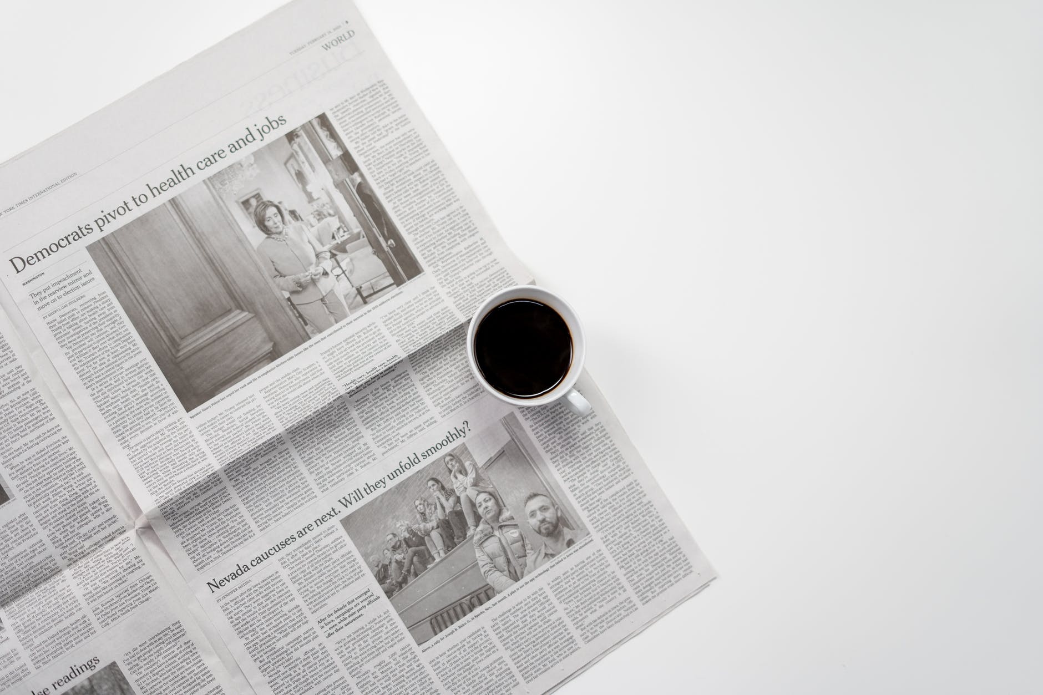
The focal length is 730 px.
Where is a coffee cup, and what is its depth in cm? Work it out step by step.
Position in the image: (528, 349)
Opposite edges: (487, 299), (583, 414)
Span in pixels = sqrt((583 - 487)^2 + (414 - 299)^2) = 150 px
Real span ≈ 9.8 cm
Depth = focal length * real span / span in pixels = 730 * 9.8 / 150 = 47.7 cm
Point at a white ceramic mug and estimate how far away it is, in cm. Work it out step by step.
Position in the image: (577, 348)
Opposite edges: (496, 292), (585, 414)
Span in pixels = sqrt((585 - 496)^2 + (414 - 292)^2) = 151 px
Real span ≈ 9.8 cm
Depth = focal length * real span / span in pixels = 730 * 9.8 / 151 = 47.4 cm
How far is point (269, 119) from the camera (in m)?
0.497
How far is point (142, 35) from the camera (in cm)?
49.7
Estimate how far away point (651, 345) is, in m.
0.516
